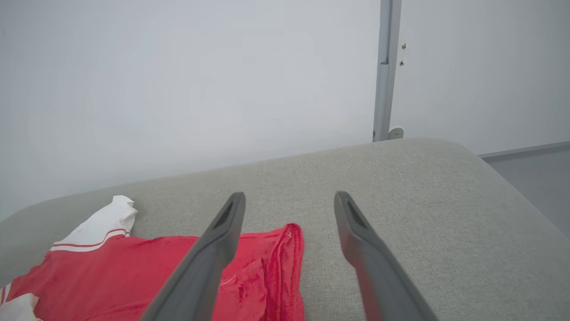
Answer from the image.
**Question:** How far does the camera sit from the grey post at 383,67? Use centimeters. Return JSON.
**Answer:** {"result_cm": 55.5}

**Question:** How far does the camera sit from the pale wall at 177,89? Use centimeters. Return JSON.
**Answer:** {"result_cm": 51.5}

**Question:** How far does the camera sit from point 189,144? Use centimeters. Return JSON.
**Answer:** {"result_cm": 60.0}

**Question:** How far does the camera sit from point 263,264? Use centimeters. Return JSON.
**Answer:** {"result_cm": 25.0}

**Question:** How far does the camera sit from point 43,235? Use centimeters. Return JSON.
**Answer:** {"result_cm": 38.7}

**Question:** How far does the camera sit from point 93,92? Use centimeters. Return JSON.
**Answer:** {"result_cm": 50.3}

